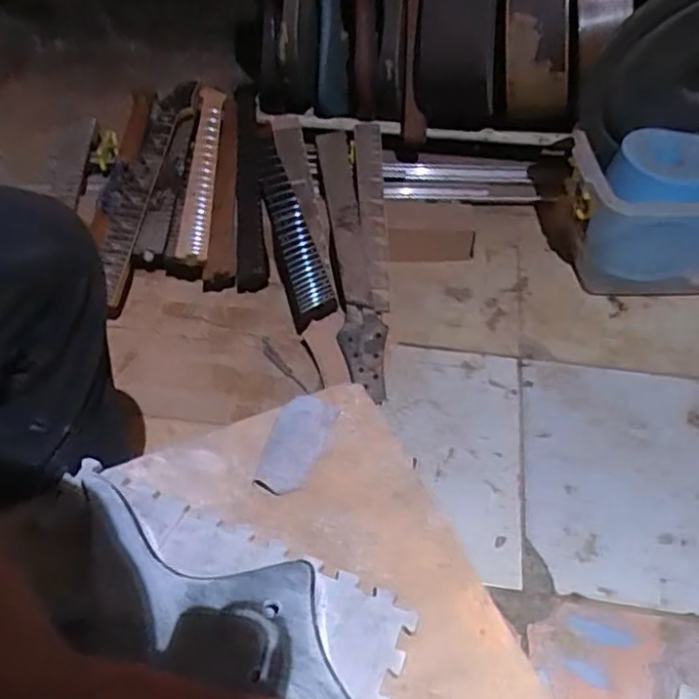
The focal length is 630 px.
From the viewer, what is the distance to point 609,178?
114.4 centimetres

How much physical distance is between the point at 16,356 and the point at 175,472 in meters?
0.160

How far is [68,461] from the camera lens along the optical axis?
21.09 inches

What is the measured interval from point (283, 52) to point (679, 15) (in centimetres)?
77.2

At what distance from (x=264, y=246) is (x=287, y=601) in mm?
866

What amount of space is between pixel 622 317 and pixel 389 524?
31.93 inches

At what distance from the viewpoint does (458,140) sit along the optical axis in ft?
4.668

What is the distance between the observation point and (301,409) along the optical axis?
1.877 feet

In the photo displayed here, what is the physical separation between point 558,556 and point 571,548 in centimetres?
2.3

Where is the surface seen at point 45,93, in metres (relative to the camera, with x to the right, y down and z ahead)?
(-0.758, -0.639, 1.530)

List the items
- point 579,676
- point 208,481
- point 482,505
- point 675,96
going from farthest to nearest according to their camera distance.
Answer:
point 675,96 → point 482,505 → point 579,676 → point 208,481

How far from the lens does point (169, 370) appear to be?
1.064m

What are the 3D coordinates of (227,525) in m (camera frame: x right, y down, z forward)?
(-0.097, 0.140, 0.504)

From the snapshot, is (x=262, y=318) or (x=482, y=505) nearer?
(x=482, y=505)

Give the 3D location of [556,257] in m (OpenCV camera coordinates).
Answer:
(0.414, -0.185, 1.251)

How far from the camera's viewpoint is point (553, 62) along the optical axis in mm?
1149

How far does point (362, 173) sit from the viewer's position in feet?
4.263

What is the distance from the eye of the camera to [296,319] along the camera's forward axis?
111.2cm

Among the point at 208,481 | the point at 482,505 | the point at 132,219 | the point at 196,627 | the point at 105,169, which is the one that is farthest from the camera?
the point at 105,169

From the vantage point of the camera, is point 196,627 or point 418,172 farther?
point 418,172

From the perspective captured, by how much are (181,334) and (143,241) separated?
0.629 ft

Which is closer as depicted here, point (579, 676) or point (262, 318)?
point (579, 676)

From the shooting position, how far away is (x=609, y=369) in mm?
1091
